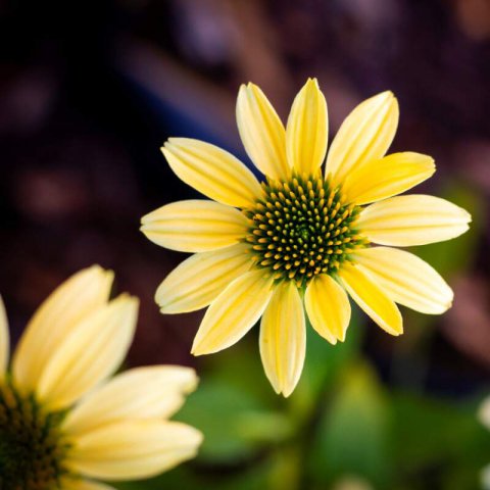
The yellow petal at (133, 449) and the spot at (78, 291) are 40 millimeters apart.
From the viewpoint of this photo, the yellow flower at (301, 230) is 281 millimeters away.
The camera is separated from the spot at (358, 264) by 265 millimeters.
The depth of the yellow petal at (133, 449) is 270 millimeters.
